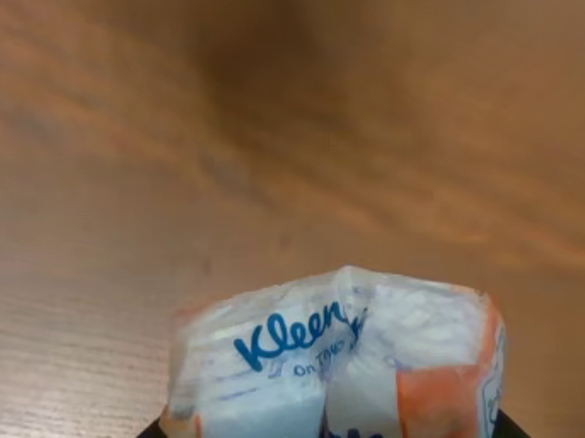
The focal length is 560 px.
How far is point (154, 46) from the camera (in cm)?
23.9
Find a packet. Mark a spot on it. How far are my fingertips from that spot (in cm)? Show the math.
Where the fingertips would meet: pixel (322, 416), depth ≈ 9.5 cm
Packet: pixel (330, 416), depth ≈ 7.1 cm
Forward = object depth - fingertip depth = 7.1 - 9.5 = -2.4 cm
Right of the fingertips ≈ 0.1 cm
Down from the fingertips ≈ -0.8 cm
Distance = √(forward² + right² + down²) = √((-2.4)² + 0.1² + (-0.8)²) = 2.5 cm
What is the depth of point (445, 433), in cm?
6.9
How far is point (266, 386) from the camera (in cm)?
7.2
